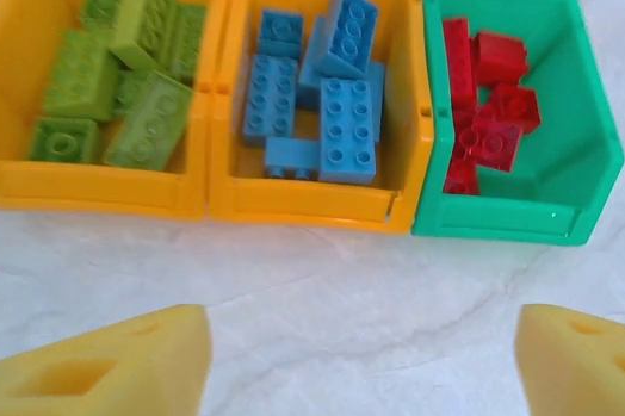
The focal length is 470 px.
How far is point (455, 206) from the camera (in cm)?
28.1
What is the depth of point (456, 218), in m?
0.285
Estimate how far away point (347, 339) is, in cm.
27.9
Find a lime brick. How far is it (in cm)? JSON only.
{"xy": [153, 128], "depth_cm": 28.6}
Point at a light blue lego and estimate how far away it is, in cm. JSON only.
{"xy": [279, 38], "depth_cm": 33.6}
